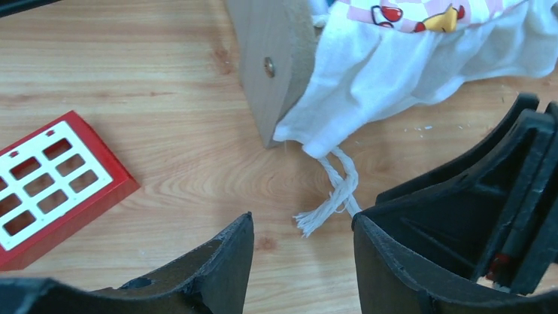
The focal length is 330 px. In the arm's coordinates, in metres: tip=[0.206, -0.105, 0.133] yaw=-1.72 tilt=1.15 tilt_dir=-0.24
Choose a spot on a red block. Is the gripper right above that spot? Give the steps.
Red block: at (56, 178)
Going straight down, the gripper lands at: (272, 241)
Offset right in the picture: about -0.149 m
Offset up in the picture: about 0.034 m
Picture right, in the arm's axes = (cos(yaw), sin(yaw)) = (cos(-1.72), sin(-1.72)) = (-0.149, -0.989)
Picture up, in the arm's axes = (-sin(yaw), cos(yaw)) = (0.989, -0.149)
Move = offset right * picture right + offset up * picture up = -0.149 * (-0.149, -0.989) + 0.034 * (0.989, -0.149) = (0.056, 0.142) m
New position = tip + move = (0.206, -0.105) + (0.056, 0.142) = (0.262, 0.037) m
Distance to move = sqrt(0.056^2 + 0.142^2) = 0.153 m
Lined up (within 0.02 m)? 0.153 >= 0.02, so no
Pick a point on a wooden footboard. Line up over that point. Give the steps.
Wooden footboard: at (275, 33)
Going straight down, the gripper lands at: (272, 241)
Offset right in the picture: about -0.016 m
Offset up in the picture: about 0.098 m
Picture right, in the arm's axes = (cos(yaw), sin(yaw)) = (cos(-1.72), sin(-1.72)) = (-0.149, -0.989)
Picture up, in the arm's axes = (-sin(yaw), cos(yaw)) = (0.989, -0.149)
Move = offset right * picture right + offset up * picture up = -0.016 * (-0.149, -0.989) + 0.098 * (0.989, -0.149) = (0.099, 0.001) m
New position = tip + move = (0.206, -0.105) + (0.099, 0.001) = (0.305, -0.104) m
Distance to move = sqrt(0.099^2 + 0.001^2) = 0.099 m
Lined up before the move (within 0.02 m)? 0.099 >= 0.02, so no
